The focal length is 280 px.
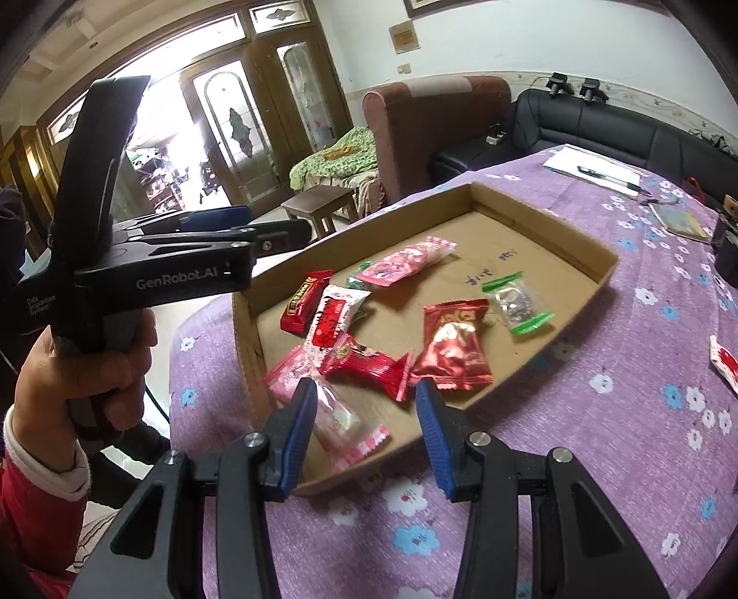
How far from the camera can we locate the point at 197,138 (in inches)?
82.08

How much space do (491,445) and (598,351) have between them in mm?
162

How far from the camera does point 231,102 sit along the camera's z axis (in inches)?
80.07

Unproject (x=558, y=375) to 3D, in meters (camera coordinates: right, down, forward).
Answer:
(0.130, 0.045, 0.159)

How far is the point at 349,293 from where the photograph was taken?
23.6 cm

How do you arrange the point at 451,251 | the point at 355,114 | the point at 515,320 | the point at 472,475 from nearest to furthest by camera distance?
the point at 472,475 → the point at 515,320 → the point at 451,251 → the point at 355,114

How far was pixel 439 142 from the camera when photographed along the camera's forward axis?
122.4cm

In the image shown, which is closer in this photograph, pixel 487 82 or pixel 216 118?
pixel 487 82

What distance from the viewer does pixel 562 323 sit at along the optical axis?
7.24 inches

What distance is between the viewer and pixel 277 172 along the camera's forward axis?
2748 mm

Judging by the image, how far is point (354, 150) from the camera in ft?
6.923

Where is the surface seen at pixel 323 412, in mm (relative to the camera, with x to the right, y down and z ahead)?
(-27, 63, 166)

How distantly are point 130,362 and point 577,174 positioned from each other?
0.615 meters

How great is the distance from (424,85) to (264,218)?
85.56 inches

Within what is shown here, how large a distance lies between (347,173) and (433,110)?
2.462ft

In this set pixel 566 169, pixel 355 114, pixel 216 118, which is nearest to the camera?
pixel 566 169

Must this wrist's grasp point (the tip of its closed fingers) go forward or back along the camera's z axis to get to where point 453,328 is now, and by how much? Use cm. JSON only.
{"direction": "forward", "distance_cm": 5.0}

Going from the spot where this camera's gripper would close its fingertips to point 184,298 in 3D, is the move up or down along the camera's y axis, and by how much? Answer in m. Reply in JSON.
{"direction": "up", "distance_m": 0.041}

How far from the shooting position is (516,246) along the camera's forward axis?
25.8 centimetres

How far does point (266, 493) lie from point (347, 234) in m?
0.256

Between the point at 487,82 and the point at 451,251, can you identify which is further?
the point at 487,82

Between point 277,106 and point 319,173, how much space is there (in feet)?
4.411

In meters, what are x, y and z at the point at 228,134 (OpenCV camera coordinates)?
(-1.424, -1.789, 2.223)

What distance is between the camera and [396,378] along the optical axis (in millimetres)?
173

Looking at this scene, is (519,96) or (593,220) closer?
(593,220)

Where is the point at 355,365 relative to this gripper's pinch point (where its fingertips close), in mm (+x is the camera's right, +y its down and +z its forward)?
(-9, -1, 54)

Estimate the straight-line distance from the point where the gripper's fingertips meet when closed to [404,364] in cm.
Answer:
5.3
